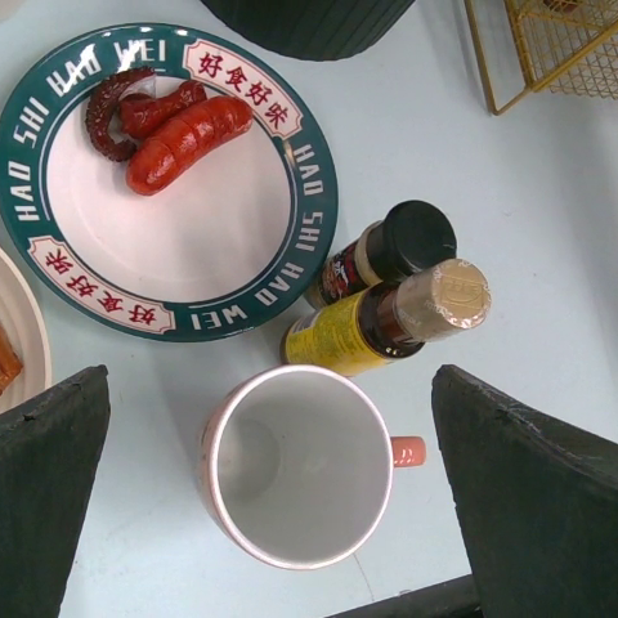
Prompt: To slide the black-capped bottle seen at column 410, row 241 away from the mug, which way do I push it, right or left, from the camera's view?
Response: right

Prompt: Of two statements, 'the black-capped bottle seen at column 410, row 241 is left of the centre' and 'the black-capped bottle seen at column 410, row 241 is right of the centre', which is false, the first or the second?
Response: the first

